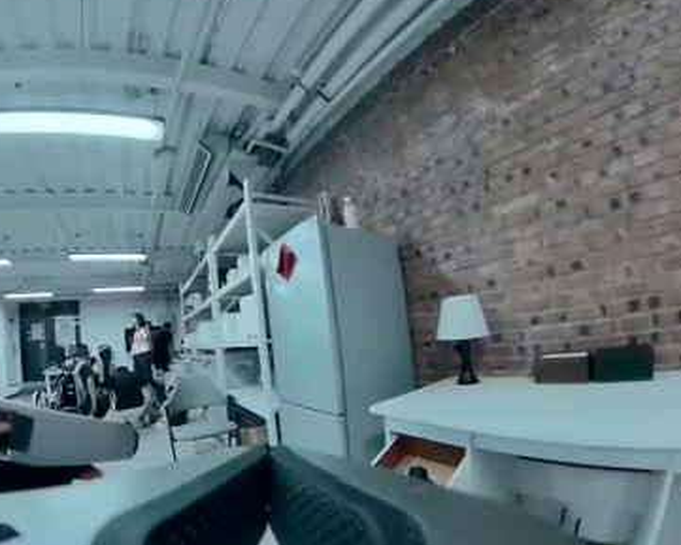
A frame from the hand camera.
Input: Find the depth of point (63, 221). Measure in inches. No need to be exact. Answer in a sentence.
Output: From the lens, point (63, 221) is about 109 in away.
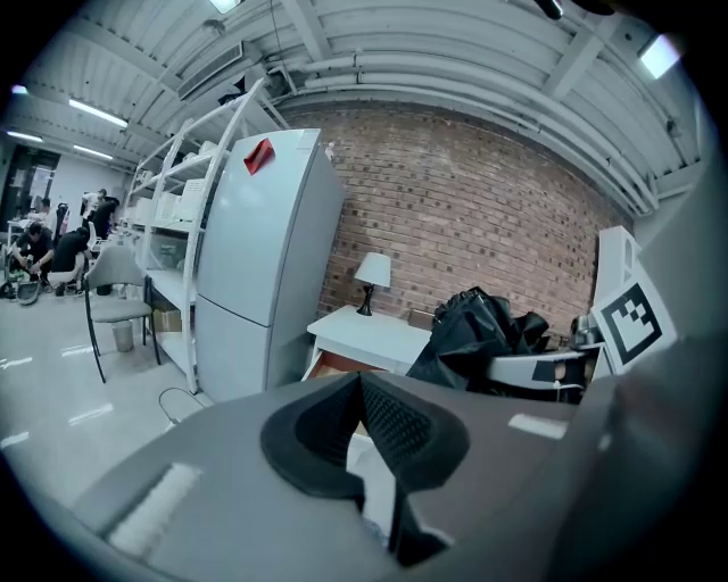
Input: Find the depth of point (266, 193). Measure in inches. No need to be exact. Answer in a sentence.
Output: From the lens, point (266, 193) is about 23 in away.
